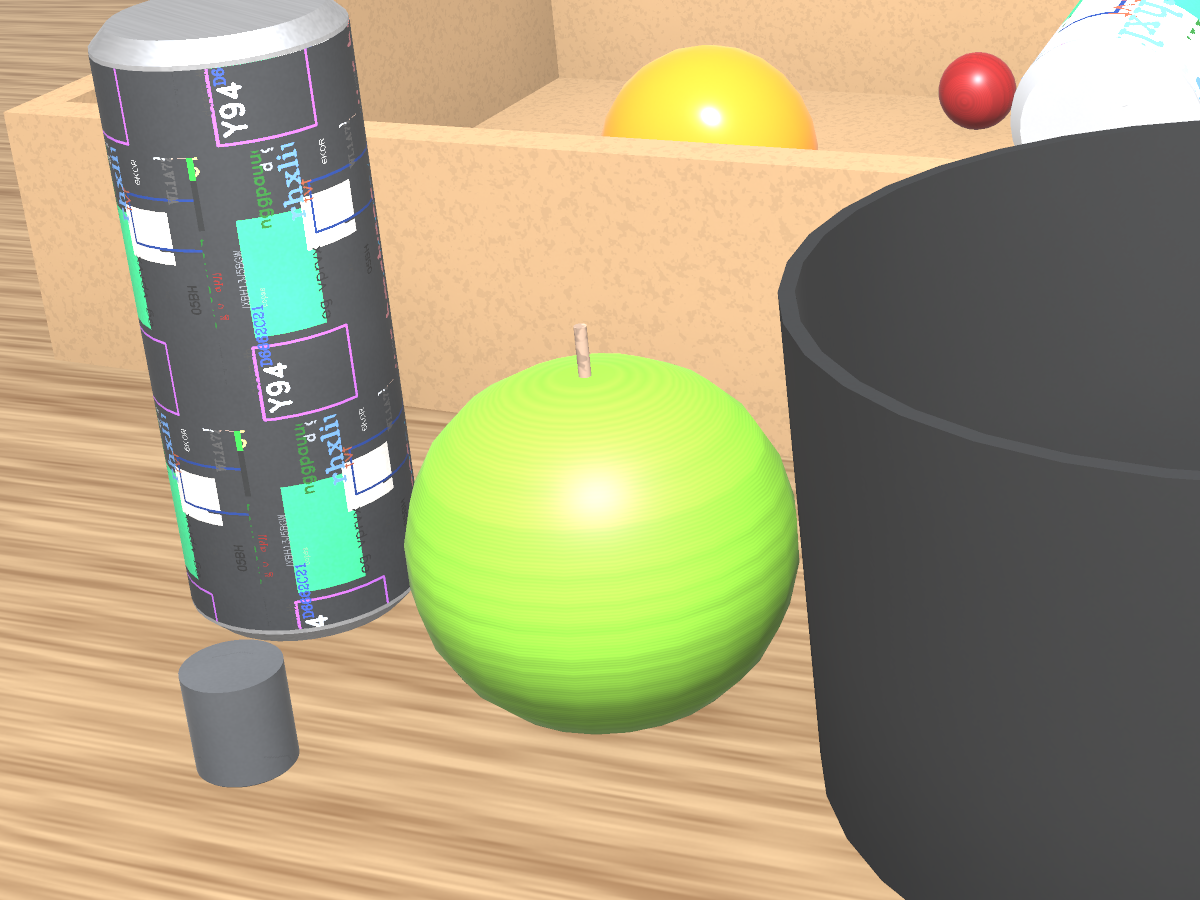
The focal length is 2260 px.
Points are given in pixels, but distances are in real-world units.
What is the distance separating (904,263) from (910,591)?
0.354 feet

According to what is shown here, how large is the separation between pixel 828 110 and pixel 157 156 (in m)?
0.405

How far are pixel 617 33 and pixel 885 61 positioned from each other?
10.9 centimetres

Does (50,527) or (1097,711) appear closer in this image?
(1097,711)

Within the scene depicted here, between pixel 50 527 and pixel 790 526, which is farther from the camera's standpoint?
pixel 50 527

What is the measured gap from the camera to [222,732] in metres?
0.437

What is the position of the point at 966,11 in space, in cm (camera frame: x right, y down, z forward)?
(12.8, -15.4, 79.4)

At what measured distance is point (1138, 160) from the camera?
46.1 cm

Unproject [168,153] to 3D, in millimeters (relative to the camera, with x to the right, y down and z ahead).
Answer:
(-85, -58, 446)

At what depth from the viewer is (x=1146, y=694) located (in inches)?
13.11

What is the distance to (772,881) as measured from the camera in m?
0.398

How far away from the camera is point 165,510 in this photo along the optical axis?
0.562m

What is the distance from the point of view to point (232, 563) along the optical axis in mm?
485

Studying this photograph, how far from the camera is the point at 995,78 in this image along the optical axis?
757 mm

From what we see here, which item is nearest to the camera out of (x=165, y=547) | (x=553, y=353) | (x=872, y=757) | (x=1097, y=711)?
(x=1097, y=711)

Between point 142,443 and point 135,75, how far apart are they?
17.8cm

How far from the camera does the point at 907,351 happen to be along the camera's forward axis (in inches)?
17.83
